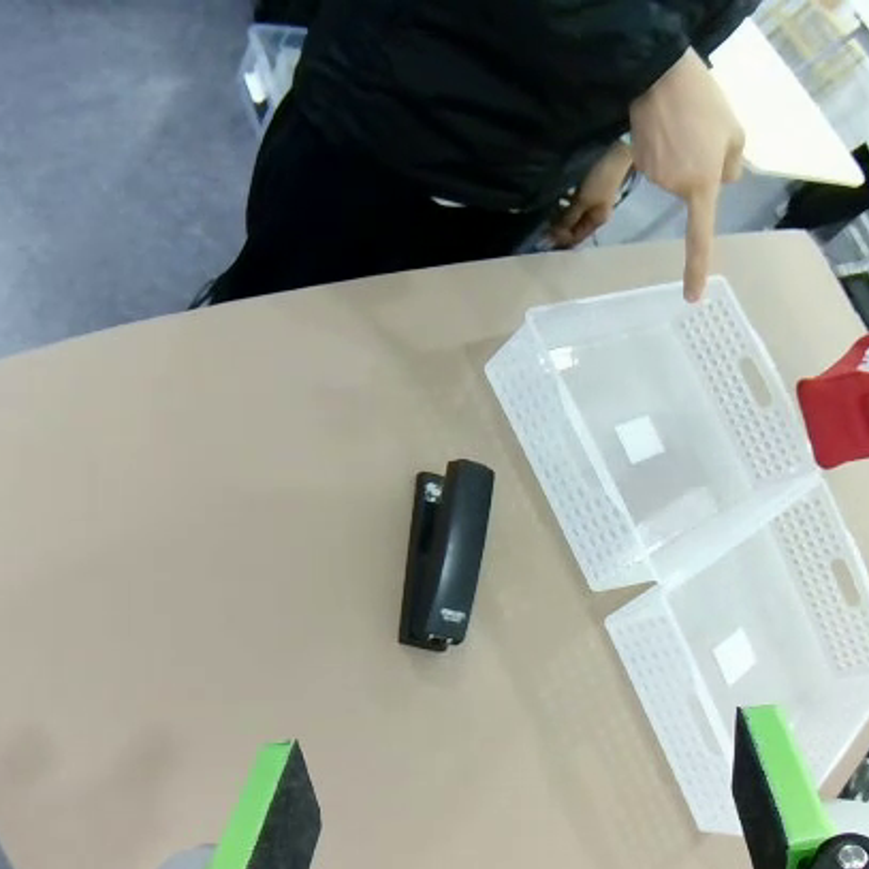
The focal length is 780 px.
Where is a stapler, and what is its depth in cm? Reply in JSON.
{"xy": [445, 551], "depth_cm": 46.2}
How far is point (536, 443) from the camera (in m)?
0.57
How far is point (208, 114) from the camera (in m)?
1.63
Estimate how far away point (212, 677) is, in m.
0.41
